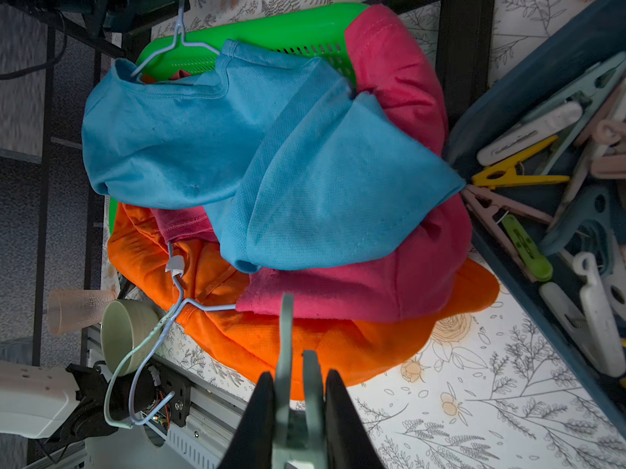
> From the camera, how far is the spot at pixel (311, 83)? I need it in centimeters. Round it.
Roughly 17 cm.
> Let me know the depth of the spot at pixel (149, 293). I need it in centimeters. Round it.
Roughly 28 cm.
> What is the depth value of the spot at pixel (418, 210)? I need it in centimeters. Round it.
Roughly 13 cm.
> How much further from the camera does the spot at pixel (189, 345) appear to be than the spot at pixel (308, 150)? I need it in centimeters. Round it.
Roughly 25 cm.
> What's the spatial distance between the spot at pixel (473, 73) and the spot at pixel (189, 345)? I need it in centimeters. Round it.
Roughly 47 cm.
